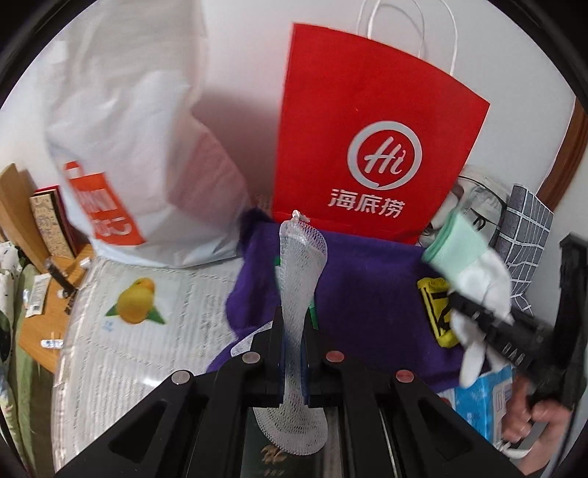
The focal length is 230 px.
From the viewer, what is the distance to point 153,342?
20.5cm

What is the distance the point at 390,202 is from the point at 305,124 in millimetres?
140

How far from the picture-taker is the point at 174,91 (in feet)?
0.340

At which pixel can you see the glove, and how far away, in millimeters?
(481,272), 160 millimeters

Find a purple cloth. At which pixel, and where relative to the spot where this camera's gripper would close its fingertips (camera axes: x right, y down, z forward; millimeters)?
(368, 294), offset (102, 17, 150)

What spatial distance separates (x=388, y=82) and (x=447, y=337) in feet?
0.985

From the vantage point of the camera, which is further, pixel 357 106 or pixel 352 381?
pixel 357 106

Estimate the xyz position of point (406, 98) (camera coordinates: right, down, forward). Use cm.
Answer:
(10.8, -14.7, 15.3)

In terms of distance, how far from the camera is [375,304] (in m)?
0.273

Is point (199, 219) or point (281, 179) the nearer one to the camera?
point (199, 219)

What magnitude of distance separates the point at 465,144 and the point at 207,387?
310 millimetres

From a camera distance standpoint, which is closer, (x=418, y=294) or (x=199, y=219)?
(x=199, y=219)

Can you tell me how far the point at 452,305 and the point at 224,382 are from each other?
0.217 meters

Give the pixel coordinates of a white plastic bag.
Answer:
(140,147)

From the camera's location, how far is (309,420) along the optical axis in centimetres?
9.8

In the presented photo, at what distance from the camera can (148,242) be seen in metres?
0.189

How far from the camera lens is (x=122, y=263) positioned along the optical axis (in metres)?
0.252

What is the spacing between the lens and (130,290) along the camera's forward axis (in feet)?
0.767

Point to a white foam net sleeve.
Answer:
[301, 265]

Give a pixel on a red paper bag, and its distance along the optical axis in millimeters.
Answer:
(375, 129), 183 millimeters

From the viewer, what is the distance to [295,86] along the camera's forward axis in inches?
6.20

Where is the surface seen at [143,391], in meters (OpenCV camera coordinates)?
(-0.157, 0.144, 0.170)
